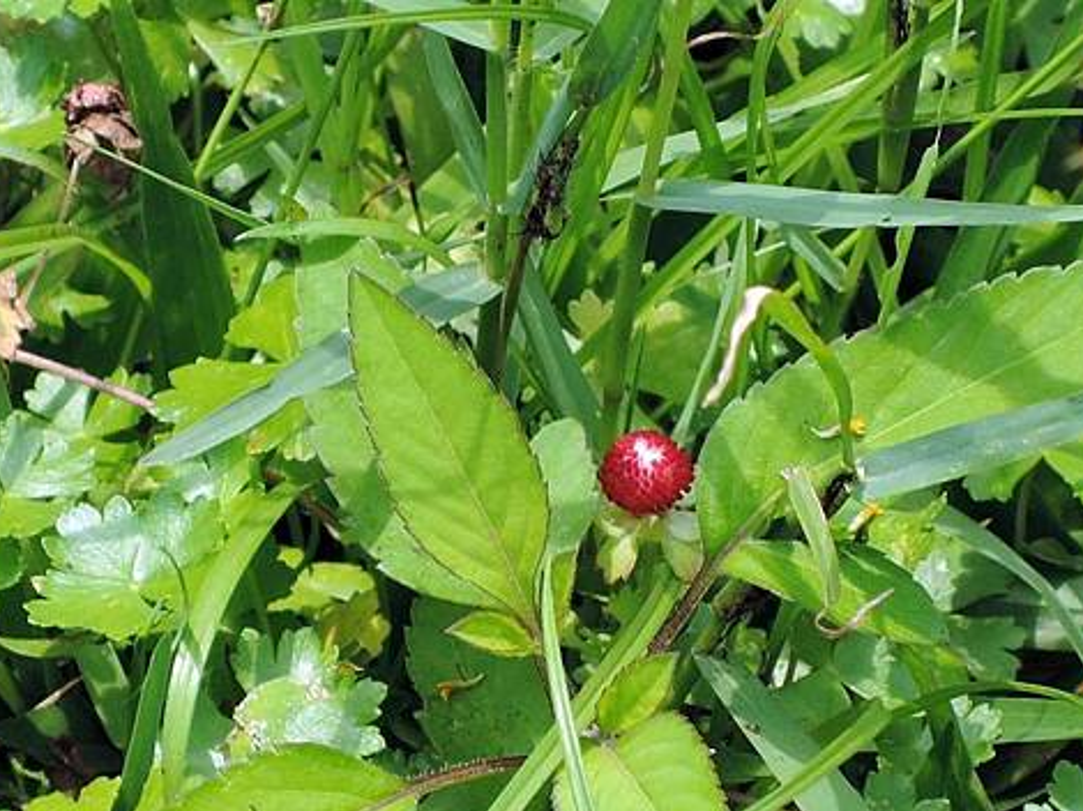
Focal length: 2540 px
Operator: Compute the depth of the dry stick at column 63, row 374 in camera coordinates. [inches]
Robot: 15.6 inches
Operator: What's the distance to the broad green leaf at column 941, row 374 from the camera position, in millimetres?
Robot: 336 millimetres
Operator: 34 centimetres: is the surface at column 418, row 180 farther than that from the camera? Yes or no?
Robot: yes
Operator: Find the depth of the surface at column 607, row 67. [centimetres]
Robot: 31.5 centimetres
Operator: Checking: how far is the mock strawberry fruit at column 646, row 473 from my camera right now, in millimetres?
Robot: 341 millimetres
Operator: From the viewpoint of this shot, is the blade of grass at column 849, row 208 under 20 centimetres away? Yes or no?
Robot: no
